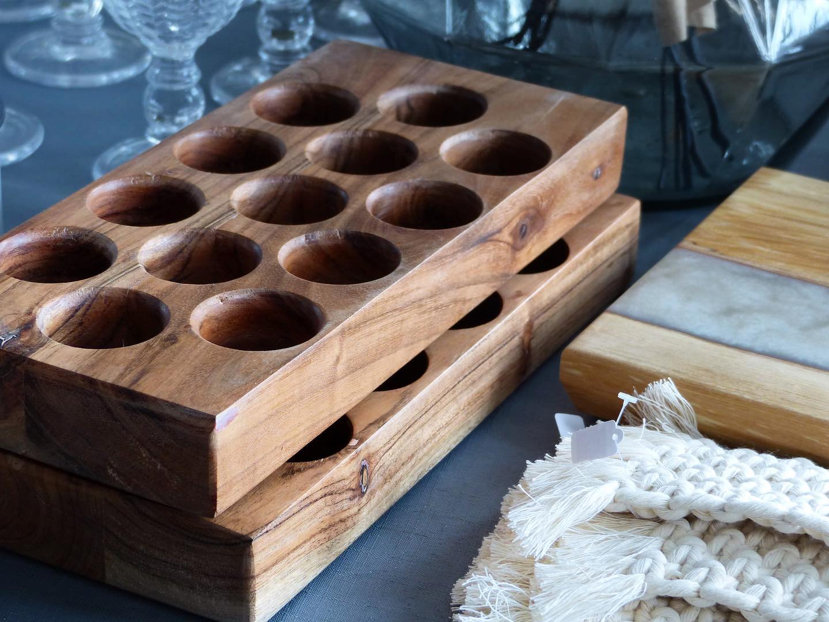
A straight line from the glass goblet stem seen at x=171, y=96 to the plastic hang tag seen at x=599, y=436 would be 13.0 inches long.
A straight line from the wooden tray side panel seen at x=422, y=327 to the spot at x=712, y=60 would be 9.0 inches long.
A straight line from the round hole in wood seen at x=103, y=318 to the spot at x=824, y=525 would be 9.7 inches long.
